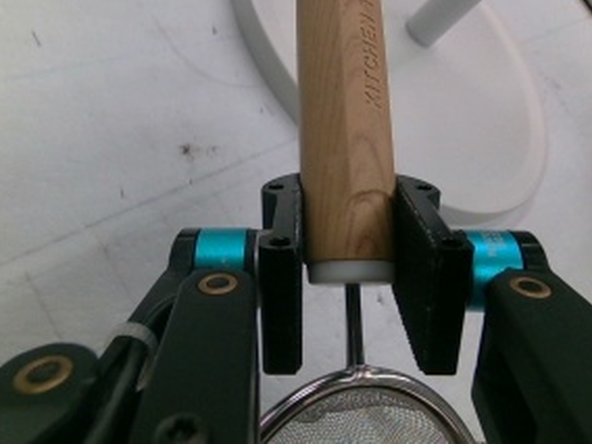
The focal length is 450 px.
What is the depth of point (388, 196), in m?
0.099
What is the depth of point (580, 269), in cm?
25.5
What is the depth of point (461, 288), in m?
0.077
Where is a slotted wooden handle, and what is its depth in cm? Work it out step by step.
Pixel: (347, 167)
Opposite edges: (301, 113), (389, 112)
Apparent span = √((389 − 301)² + (113 − 112)²) = 88 px
Real span ≈ 2.1 cm
Depth = focal length × real span / apparent span = 450 × 2.1 / 88 = 10.7 cm
